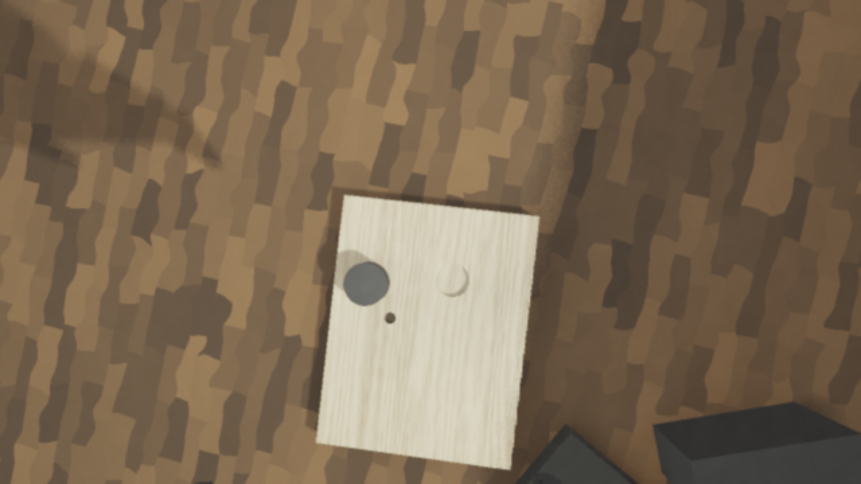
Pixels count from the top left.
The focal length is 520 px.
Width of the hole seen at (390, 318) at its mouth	0.7cm
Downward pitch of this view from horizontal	86 degrees
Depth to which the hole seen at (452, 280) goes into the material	0.3cm
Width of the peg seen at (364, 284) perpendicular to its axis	2.5cm
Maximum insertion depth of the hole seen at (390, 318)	1.0cm
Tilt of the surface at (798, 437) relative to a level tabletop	88 degrees
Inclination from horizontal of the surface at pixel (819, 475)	0 degrees
